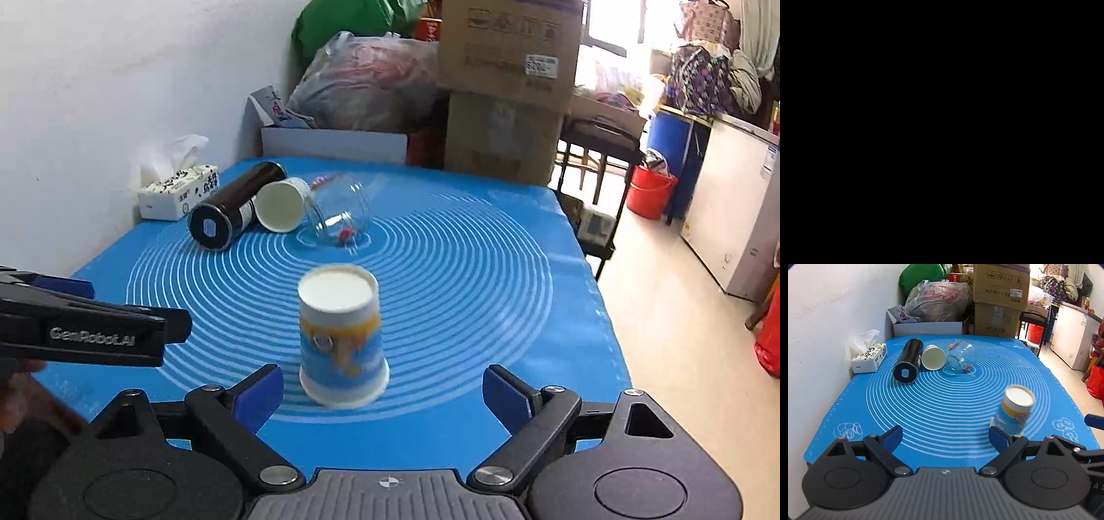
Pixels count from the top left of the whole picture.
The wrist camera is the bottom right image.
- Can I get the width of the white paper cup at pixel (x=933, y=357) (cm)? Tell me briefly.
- My estimate is 7.2 centimeters.
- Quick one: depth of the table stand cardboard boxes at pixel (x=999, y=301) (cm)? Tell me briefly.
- 55.3 centimeters from the camera.
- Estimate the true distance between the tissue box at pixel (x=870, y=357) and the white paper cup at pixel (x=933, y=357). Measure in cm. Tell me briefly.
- roughly 20.0 centimeters
